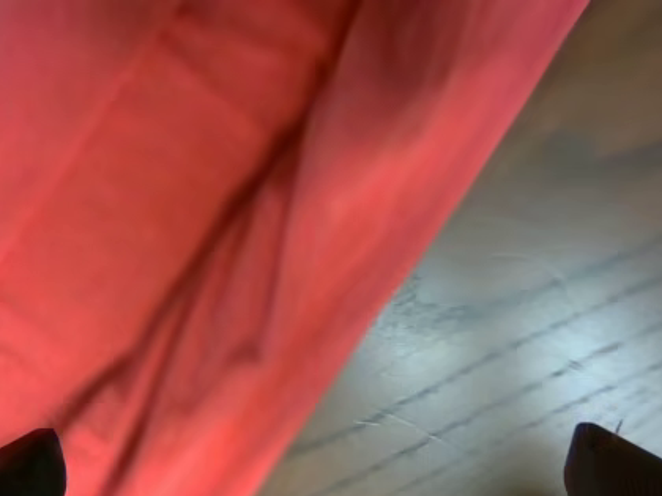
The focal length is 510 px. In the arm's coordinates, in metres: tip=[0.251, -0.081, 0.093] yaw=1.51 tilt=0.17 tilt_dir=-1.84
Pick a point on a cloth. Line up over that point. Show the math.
Cloth: at (137, 186)
Spot straight below the gripper: (358, 268)
Offset right in the image ≈ -0.086 m
Offset up in the image ≈ 0.027 m
Image right, in the arm's axes = (cos(yaw), sin(yaw)) = (cos(1.51), sin(1.51)) = (0.061, 0.998)
Image up, in the arm's axes = (-sin(yaw), cos(yaw)) = (-0.998, 0.061)
Move = offset right × image right + offset up × image up = -0.086 × (0.061, 0.998) + 0.027 × (-0.998, 0.061) = (-0.032, -0.084) m
Goal = tip + move = (0.251, -0.081) + (-0.032, -0.084) = (0.219, -0.165) m
Distance to move = √((-0.032)² + (-0.084)²) = 0.090 m
Already lined up (within 0.02 m)? 0.090 ≥ 0.02, so no
